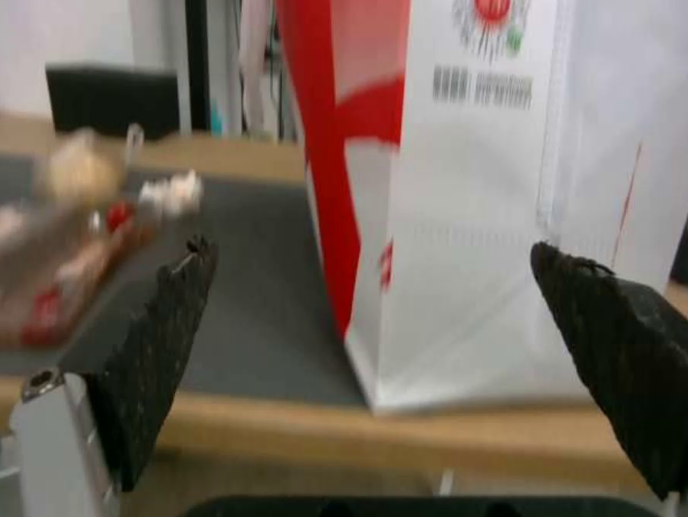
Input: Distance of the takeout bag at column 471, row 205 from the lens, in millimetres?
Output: I'd say 237 mm.
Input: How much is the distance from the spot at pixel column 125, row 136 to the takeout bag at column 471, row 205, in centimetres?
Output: approx 73.4 cm
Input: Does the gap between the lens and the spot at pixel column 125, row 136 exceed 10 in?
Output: Yep.
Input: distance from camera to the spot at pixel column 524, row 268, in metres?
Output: Estimated at 0.253 m.
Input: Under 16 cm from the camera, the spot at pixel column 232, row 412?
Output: Nope.
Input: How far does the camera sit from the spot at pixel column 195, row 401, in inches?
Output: 10.2 in.
